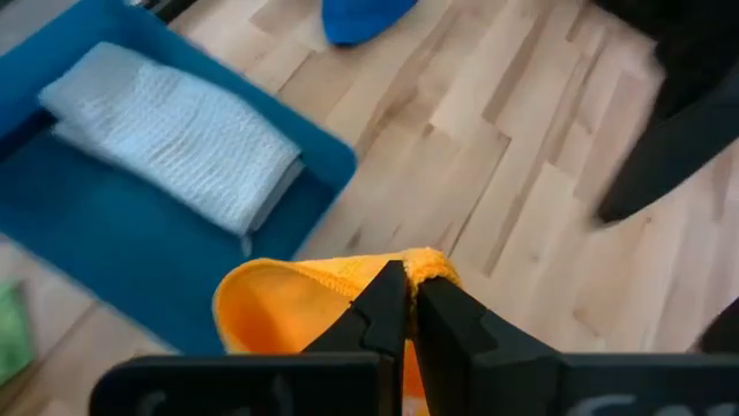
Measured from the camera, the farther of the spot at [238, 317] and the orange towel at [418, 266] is the spot at [238, 317].
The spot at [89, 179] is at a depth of 30.3 centimetres.
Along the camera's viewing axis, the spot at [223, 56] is 36.8 centimetres out.
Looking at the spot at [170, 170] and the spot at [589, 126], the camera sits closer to the spot at [170, 170].
